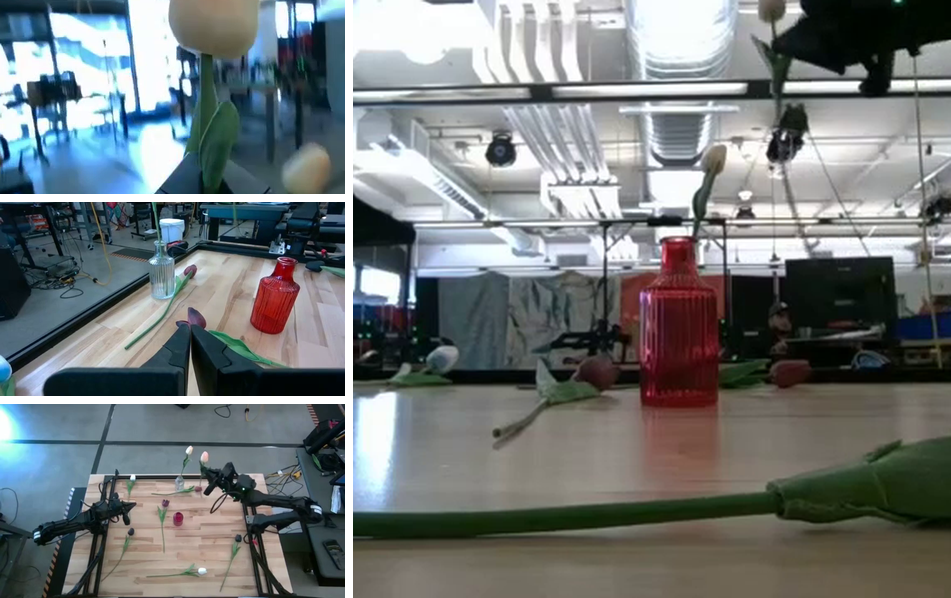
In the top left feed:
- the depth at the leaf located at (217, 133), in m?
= 0.084
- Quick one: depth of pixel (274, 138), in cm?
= 322.5
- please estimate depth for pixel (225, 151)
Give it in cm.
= 8.4
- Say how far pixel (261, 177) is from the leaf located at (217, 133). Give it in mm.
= 3034
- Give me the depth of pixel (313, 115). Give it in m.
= 5.048
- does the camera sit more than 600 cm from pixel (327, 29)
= No.
